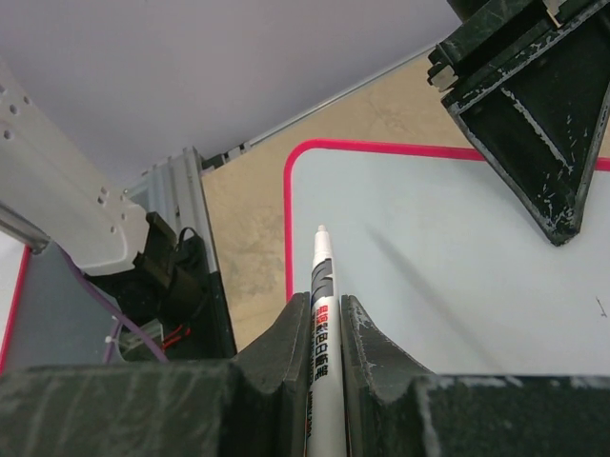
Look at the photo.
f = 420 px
Of the spot at x=405, y=81 and the spot at x=102, y=267, the one with the larger depth is the spot at x=405, y=81.
The segment joining the spot at x=342, y=286 and the spot at x=102, y=267 has a length of 24.1cm.
The spot at x=6, y=349 is at a depth of 60.7cm.
Measured from the camera, the farther of the spot at x=41, y=337 and the spot at x=280, y=336 is the spot at x=41, y=337.
